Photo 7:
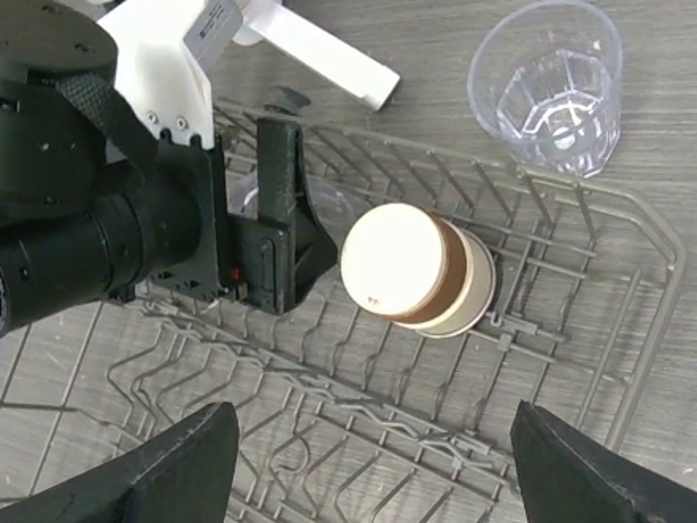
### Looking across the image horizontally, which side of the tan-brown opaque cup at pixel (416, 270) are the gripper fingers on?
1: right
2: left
2

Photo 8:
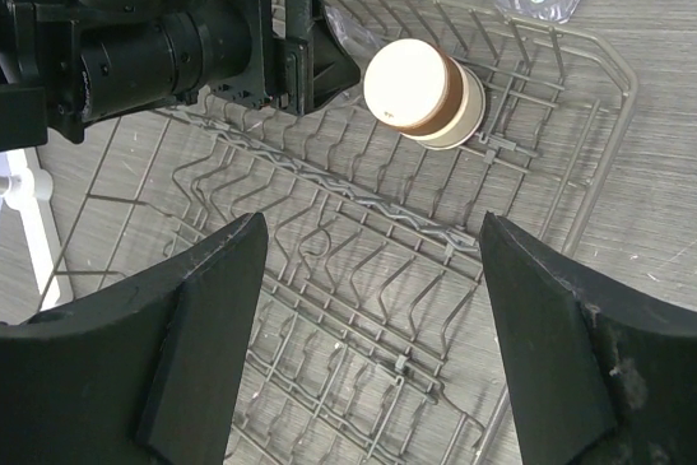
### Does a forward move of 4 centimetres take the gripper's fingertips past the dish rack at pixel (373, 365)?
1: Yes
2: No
2

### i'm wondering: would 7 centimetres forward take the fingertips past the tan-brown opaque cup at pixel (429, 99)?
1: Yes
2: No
2

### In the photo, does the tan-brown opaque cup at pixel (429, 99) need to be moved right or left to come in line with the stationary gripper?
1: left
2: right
1

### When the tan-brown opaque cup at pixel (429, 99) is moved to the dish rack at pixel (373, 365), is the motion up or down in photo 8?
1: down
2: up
1

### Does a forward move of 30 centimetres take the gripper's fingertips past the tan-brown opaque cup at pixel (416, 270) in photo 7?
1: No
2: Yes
2

